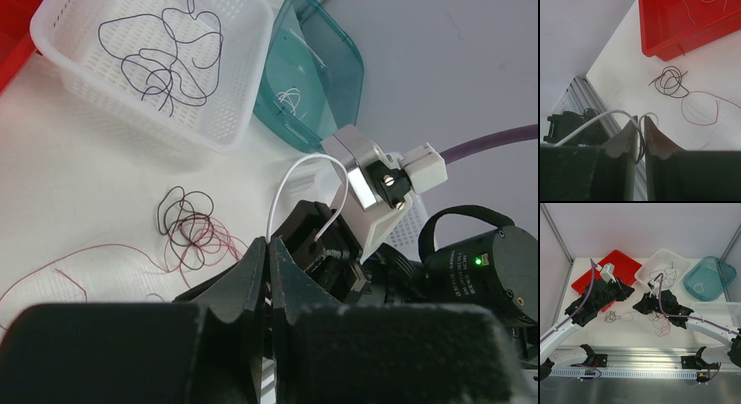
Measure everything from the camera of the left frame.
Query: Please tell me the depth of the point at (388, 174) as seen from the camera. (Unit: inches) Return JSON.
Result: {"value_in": 7.2}
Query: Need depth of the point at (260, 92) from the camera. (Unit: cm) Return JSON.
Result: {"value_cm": 57.0}
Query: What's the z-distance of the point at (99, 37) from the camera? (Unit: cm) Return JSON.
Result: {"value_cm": 46.6}
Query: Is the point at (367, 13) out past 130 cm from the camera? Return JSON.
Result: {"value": false}
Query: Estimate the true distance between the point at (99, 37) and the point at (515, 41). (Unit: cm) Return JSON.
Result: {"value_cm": 69.9}
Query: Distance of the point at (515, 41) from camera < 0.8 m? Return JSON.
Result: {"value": true}
